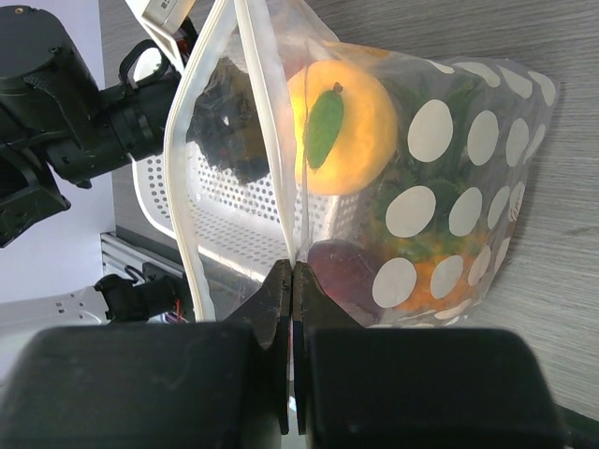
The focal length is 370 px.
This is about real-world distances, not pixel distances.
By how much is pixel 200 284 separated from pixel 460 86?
0.576ft

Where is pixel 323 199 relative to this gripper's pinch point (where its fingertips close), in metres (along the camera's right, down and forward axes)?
(0.012, -0.028, 0.004)

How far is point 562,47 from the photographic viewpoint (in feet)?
0.86

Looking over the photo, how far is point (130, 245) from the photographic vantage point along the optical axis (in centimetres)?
77.5

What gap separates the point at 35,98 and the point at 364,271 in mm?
214

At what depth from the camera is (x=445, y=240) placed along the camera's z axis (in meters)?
0.20

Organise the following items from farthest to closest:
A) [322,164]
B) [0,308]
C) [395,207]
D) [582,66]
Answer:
[0,308] → [582,66] → [395,207] → [322,164]

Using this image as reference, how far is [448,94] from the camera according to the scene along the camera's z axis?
17.8 cm

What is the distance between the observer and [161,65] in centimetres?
28.0

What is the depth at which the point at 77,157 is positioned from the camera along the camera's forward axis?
26.3cm

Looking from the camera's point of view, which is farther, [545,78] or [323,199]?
[545,78]

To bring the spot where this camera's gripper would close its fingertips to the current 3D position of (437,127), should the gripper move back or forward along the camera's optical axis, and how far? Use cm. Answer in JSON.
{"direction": "forward", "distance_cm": 2.7}

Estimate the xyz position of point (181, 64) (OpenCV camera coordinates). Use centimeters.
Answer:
(-8.4, -11.3, 25.6)

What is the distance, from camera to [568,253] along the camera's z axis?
280 mm

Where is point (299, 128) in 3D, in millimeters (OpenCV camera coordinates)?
(-1, -38, 145)

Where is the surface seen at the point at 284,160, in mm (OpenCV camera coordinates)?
(-6, -22, 128)

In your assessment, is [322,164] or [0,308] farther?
[0,308]

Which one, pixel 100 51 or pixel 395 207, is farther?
pixel 100 51

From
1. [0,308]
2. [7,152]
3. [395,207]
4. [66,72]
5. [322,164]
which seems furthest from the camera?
[0,308]

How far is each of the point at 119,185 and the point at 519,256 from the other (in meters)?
0.74

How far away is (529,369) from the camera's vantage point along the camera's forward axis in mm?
33

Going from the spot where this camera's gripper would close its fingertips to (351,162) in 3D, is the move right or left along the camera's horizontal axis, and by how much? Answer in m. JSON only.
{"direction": "right", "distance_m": 0.024}

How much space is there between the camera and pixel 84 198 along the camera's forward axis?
81.2 centimetres

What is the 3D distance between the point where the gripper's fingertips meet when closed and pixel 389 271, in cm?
5.6

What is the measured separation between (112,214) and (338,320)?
908 mm

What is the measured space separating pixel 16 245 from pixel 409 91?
85.5 centimetres

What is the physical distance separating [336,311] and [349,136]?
0.282 feet
